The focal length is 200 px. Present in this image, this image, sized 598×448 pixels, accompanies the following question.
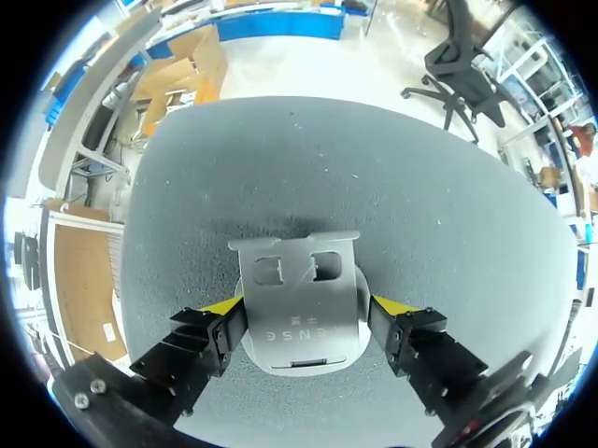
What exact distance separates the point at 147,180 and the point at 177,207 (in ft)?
0.157

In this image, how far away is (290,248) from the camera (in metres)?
0.097

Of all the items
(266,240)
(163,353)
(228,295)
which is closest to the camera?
(163,353)

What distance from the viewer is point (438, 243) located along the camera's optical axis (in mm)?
120

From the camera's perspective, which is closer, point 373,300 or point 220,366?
point 220,366

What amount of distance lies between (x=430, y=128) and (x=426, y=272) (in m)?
0.122

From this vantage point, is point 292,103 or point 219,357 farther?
point 292,103

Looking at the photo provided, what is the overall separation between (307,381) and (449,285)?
0.126 metres

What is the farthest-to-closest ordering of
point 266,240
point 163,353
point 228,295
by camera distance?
point 228,295, point 266,240, point 163,353

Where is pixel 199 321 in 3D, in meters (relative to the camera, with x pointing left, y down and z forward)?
(0.044, 0.037, 0.066)

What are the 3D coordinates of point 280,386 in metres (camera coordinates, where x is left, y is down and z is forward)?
(0.019, 0.112, 0.107)

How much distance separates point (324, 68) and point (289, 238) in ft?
4.624

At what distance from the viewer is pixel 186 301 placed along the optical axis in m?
0.111

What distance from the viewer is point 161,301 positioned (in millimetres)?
110

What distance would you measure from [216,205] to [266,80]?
50.50 inches

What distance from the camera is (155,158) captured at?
12.0cm

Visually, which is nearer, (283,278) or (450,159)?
(283,278)

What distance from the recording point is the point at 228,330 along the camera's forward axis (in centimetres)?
7.6

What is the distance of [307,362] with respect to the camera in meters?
0.091

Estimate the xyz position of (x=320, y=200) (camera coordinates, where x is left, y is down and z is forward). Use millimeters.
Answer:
(-8, -19, 121)

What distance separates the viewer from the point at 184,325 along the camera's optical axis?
6.2 cm

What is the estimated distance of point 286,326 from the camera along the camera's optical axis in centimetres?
9.2

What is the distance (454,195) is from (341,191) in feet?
0.318
